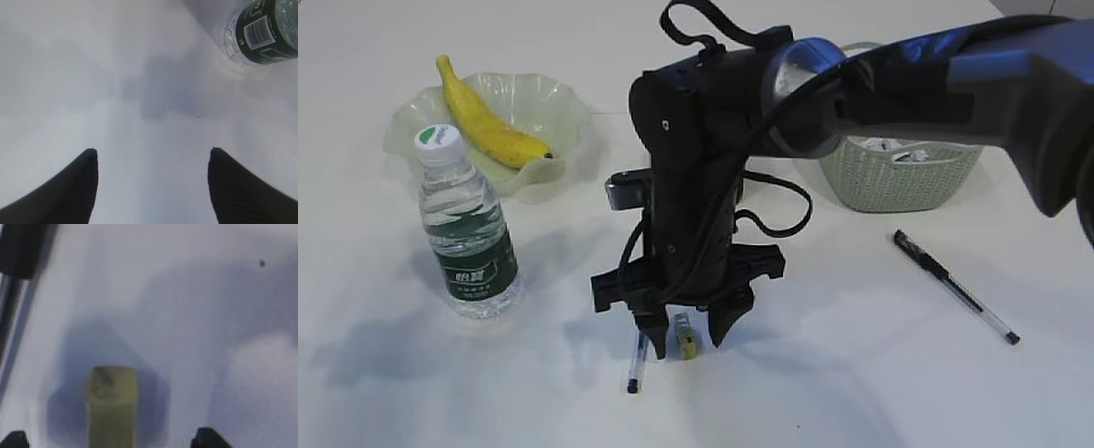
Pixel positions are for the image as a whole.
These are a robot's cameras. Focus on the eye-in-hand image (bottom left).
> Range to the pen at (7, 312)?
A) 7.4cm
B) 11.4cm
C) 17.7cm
B
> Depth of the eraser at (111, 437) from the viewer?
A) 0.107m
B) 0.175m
A
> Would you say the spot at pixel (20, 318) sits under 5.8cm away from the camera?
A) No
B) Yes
A
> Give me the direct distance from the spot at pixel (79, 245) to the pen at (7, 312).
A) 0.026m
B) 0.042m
A
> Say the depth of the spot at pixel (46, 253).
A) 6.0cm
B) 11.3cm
B
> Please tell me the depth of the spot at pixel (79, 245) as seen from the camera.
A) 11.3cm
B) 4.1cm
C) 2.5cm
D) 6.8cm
A
